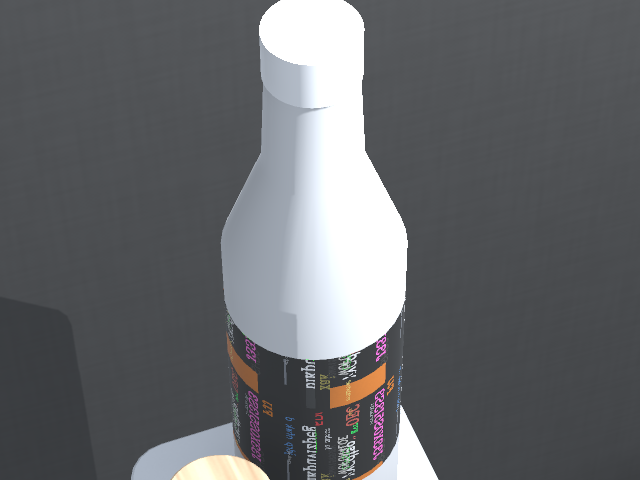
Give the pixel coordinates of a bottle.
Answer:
(314,265)

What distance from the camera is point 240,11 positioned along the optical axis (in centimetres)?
67.8

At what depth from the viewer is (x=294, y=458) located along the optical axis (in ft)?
2.193

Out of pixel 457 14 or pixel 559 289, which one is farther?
pixel 559 289

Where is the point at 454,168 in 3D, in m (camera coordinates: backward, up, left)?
(-0.779, 0.029, -0.054)

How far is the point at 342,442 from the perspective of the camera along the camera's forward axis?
662 millimetres

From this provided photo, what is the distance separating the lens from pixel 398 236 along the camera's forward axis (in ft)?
2.029

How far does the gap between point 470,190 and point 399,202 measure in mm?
31

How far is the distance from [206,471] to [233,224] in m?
0.091

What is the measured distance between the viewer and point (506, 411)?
92.3 centimetres

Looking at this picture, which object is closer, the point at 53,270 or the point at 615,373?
the point at 53,270

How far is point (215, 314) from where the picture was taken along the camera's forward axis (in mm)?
797

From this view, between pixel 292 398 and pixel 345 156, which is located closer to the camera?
pixel 345 156

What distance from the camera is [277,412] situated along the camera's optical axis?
2.138 feet

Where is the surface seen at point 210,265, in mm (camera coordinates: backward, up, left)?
(-773, -10, 43)

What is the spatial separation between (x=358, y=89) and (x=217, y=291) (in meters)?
0.233

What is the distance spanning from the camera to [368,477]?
68.7 centimetres

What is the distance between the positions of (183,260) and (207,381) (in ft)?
0.268
